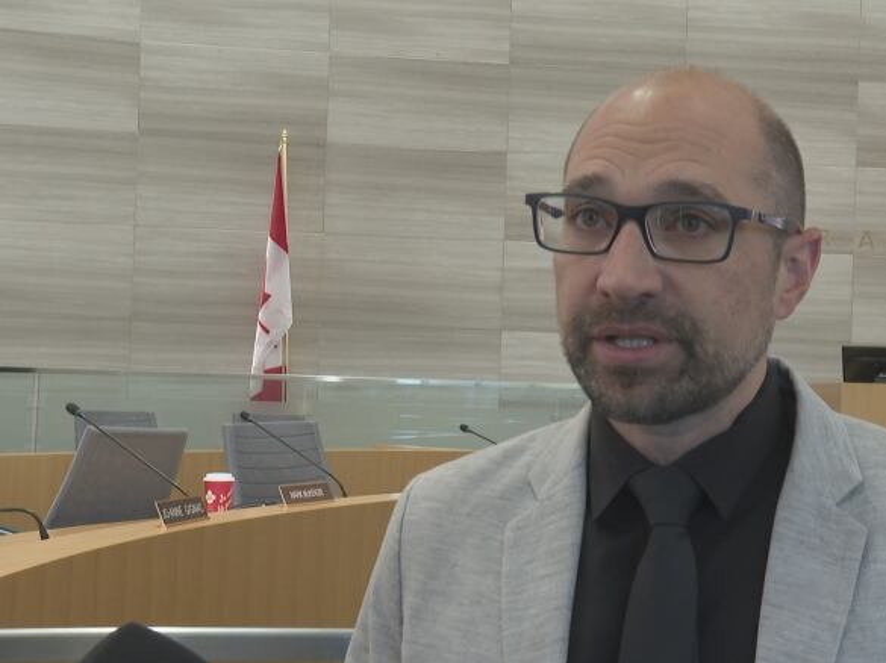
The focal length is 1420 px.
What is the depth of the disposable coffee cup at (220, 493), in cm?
530.1
